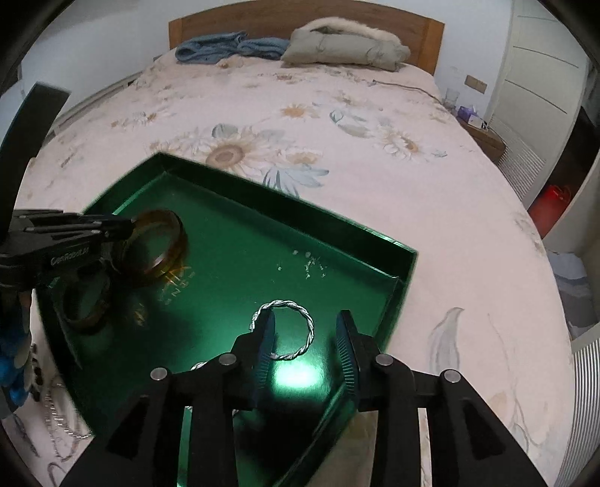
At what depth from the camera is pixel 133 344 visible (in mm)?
122

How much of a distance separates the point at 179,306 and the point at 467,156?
0.522 meters

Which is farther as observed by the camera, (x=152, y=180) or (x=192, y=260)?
(x=152, y=180)

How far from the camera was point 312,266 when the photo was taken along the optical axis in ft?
0.561

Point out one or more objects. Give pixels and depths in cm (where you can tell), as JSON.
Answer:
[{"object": "grey jacket", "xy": [345, 45]}, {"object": "silver chain", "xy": [56, 420]}, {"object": "green tray", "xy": [338, 240], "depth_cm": 17.2}, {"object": "dark bangle", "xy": [86, 304]}, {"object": "twisted silver bracelet", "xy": [300, 318]}]

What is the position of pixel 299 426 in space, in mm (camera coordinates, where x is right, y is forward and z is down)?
(-4, 105, 97)

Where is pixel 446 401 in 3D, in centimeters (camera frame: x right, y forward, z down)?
(4.3, 5.1, 4.5)

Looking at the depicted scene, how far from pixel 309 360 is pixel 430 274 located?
0.376 feet

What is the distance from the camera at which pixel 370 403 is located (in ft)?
0.197

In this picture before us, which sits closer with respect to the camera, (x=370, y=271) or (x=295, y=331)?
(x=295, y=331)

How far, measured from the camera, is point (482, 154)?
0.379 metres

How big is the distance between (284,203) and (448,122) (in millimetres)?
631

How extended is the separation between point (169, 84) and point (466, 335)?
4.213 feet

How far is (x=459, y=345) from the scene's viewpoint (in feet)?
0.419

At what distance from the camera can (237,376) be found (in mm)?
68

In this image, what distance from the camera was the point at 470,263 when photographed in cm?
17.7

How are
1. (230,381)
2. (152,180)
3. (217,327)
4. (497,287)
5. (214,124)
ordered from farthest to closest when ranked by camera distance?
(214,124) → (152,180) → (497,287) → (217,327) → (230,381)

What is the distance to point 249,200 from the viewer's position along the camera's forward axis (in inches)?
7.70
